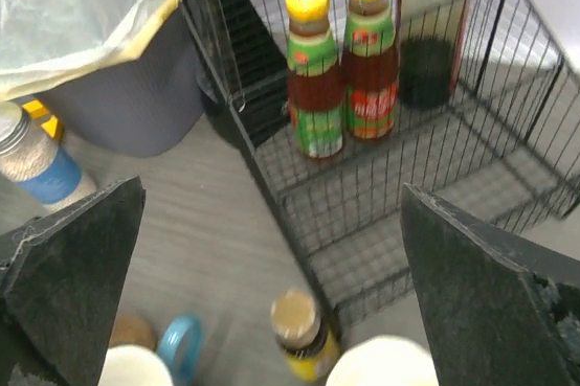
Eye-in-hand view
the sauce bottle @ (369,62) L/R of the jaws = right
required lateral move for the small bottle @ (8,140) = left
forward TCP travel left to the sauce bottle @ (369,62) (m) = 0.216
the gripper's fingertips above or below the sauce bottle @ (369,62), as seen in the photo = below
